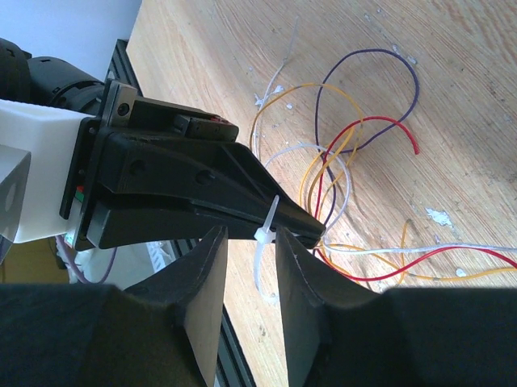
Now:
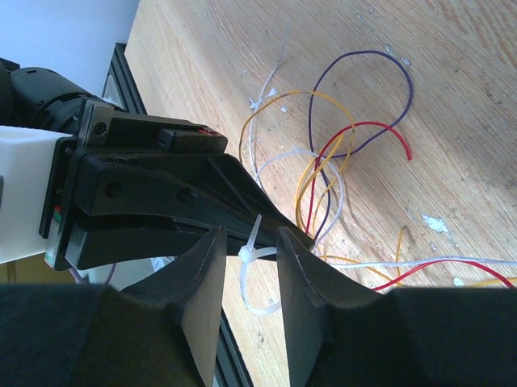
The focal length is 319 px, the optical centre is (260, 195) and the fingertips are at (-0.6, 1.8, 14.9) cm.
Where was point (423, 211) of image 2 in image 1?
[427, 205]
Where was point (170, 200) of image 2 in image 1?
[189, 181]
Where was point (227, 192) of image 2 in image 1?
[241, 178]
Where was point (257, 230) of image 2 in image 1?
[273, 214]
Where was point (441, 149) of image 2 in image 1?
[446, 145]
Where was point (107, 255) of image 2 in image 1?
[128, 234]
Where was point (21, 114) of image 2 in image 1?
[37, 101]
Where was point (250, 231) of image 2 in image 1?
[266, 214]
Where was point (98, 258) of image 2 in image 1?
[119, 237]
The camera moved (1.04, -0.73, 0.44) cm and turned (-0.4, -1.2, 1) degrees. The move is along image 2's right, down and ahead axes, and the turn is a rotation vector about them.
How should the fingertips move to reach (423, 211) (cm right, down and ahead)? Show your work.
In image 1: (427, 205)
Lens distortion: small
Corrected for the turn = (427, 205) rotated by (0.4, 1.2, -1) degrees = (436, 200)
Shift in x = 436 − 423 = 13 px
Pixels from centre = 436 − 260 = 176 px
Depth = (focal length × move right − pixels from centre × move ahead) / shift = (319 × 1.04 − 176 × 0.44) / 13 = (331.76 − 77.44) / 13 = 254.32 / 13 = 19.6 cm
Right of the camera = (x − centre x) × depth / focal length = (423 − 260) × 19.6 / 319 = 10.0 cm
Down from the camera = (y − centre y) × depth / focal length = (211 − 195) × 19.6 / 319 = 1.0 cm
Offset = (right, down, depth) − fingertips = (10.0, 1.0, 19.6) − (-0.6, 1.8, 14.9) = (10.6, -0.8, 4.7) cm
Between the fingers? no
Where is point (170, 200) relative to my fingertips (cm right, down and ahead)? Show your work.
In image 1: (189, 181)
Lens distortion: small
Corrected for the turn = (189, 181) rotated by (0.4, 1.2, -1) degrees = (196, 180)
Shift in x = 196 − 170 = 26 px
Pixels from centre = 196 − 260 = -64 px
Depth = (focal length × move right − pixels from centre × move ahead) / shift = (319 × 1.04 − (-64) × 0.44) / 26 = (331.76 − (-28.16)) / 26 = 359.92 / 26 = 13.8 cm
Right of the camera = (x − centre x) × depth / focal length = (170 − 260) × 13.8 / 319 = -3.9 cm
Down from the camera = (y − centre y) × depth / focal length = (200 − 195) × 13.8 / 319 = 0.2 cm
Offset = (right, down, depth) − fingertips = (-3.9, 0.2, 13.8) − (-0.6, 1.8, 14.9) = (-3.3, -1.6, -1.1) cm
Between the fingers? no
